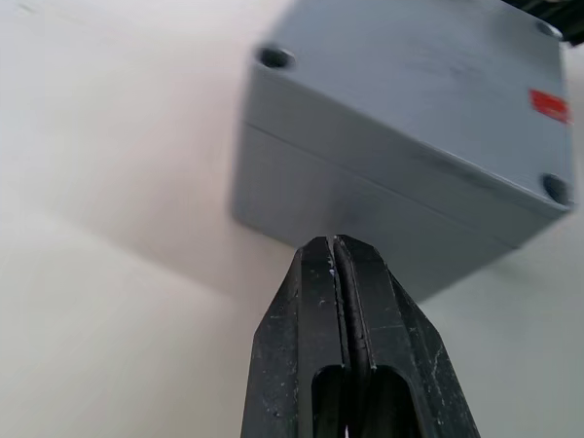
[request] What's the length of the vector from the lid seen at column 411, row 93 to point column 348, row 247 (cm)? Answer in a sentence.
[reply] The distance is about 3.6 centimeters.
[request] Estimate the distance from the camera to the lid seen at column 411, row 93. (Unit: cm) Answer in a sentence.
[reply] Its depth is about 8.2 centimeters.
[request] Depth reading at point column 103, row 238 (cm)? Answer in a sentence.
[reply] I'd say 11.3 centimeters.
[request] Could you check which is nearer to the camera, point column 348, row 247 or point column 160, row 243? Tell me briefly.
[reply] Going with point column 348, row 247.
